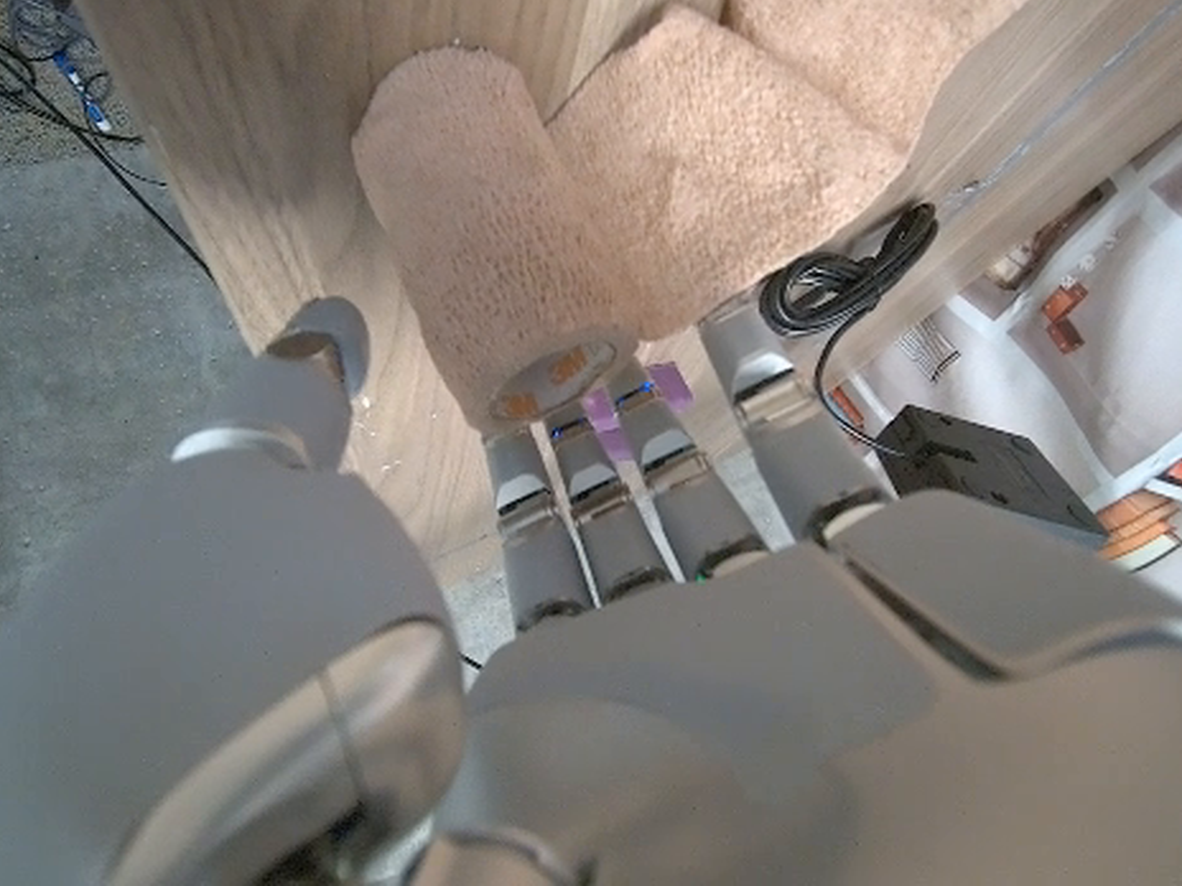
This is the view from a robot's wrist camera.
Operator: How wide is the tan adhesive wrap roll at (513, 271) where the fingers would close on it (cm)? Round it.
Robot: 4 cm
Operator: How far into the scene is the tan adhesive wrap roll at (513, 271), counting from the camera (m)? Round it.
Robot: 0.11 m
